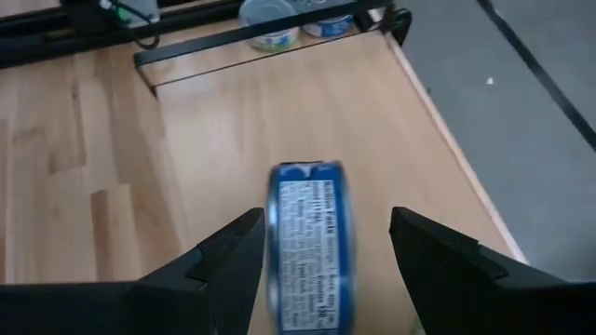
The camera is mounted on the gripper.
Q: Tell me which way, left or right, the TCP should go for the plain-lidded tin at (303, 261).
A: left
